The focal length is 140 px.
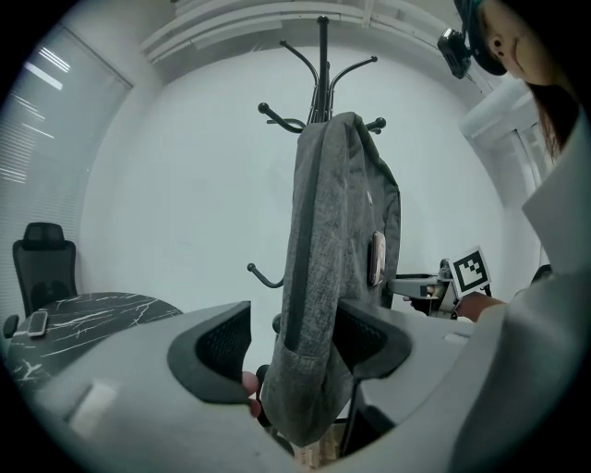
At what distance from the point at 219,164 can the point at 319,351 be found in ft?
2.288

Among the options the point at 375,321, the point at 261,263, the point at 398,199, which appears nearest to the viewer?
the point at 375,321

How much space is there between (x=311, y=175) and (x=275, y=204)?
404mm

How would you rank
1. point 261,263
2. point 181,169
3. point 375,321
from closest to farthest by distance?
point 375,321 < point 261,263 < point 181,169

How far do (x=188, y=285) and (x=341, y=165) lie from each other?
2.318ft

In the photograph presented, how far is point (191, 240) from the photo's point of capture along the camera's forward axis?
0.523 meters

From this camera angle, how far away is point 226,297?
494 mm

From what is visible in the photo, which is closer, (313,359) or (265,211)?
(313,359)

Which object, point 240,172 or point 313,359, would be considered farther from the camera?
point 240,172

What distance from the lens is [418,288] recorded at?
18.9cm

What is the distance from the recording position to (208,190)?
531mm

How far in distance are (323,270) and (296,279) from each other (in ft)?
0.066

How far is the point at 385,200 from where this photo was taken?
25.7 cm

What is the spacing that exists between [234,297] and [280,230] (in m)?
0.317

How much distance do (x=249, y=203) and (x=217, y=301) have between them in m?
0.420

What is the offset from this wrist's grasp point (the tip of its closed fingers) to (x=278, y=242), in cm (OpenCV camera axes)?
(-6.7, -2.7, 37.9)

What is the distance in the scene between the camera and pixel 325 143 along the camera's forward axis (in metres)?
0.113

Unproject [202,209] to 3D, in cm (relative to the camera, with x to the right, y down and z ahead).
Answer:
(-39.4, -11.0, 52.7)

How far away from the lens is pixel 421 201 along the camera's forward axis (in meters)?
0.472

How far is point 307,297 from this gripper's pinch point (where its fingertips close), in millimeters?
19

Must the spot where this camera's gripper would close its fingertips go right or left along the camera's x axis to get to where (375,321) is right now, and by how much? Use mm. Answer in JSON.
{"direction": "right", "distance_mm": 37}

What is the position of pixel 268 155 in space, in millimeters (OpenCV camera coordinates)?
(-109, -324, 518)

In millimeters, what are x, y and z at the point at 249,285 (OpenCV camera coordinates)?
(-168, 189, 487)

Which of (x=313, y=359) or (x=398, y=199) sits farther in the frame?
(x=398, y=199)

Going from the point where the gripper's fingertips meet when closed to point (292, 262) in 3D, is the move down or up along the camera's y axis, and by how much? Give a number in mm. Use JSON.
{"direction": "up", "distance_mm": 33}

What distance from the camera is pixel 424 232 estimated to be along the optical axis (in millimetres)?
464

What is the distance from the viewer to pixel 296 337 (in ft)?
0.289
